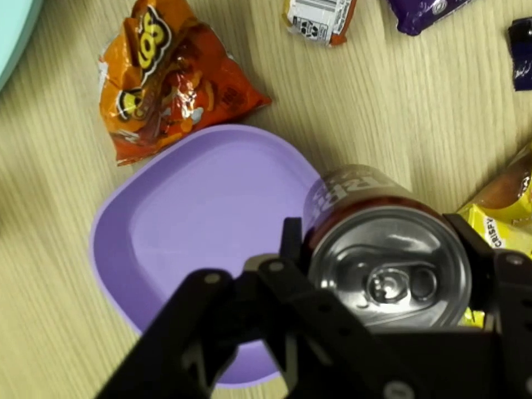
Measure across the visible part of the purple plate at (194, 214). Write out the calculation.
Real size ≈ 17.4 cm
Opposite edges: (96, 276), (299, 153)
Apparent size = sqrt((299 - 96)^2 + (276 - 153)^2) = 237 px
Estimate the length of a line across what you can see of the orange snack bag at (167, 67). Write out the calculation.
Real size ≈ 8.0 cm
Opposite edges: (100, 97), (221, 44)
Apparent size = sqrt((221 - 100)^2 + (97 - 44)^2) = 132 px
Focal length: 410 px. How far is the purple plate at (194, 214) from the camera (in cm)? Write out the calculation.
Distance from the camera = focal length * real size / apparent size = 410 * 17.4 / 237 = 30.1 cm
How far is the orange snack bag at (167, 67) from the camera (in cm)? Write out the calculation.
Distance from the camera = focal length * real size / apparent size = 410 * 8.0 / 132 = 24.8 cm
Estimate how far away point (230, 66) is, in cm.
26.2
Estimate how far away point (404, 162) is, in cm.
29.1
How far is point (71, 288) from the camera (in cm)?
33.7
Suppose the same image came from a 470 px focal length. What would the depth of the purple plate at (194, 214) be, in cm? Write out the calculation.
Distance from the camera = focal length * real size / apparent size = 470 * 17.4 / 237 = 34.5 cm
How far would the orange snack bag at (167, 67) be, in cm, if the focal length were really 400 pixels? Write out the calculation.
Distance from the camera = focal length * real size / apparent size = 400 * 8.0 / 132 = 24.2 cm
